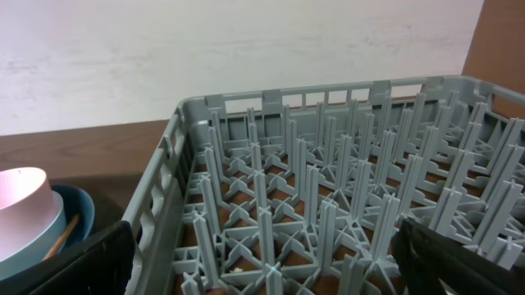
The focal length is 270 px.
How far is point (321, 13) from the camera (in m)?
0.522
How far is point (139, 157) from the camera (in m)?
0.467
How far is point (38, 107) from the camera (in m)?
0.563
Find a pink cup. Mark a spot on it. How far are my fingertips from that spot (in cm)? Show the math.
Where the fingertips would meet: pixel (259, 244), depth ≈ 9.5 cm
Pink cup: pixel (28, 206), depth ≈ 25.0 cm
Ahead = object depth − fingertip depth = 25.0 − 9.5 = 15.5 cm
Right of the fingertips ≈ -22.0 cm
Down from the fingertips ≈ 2.2 cm
Total distance = √(ahead² + right² + down²) = √(15.5² + (-22.0)² + 2.2²) = 27.0 cm
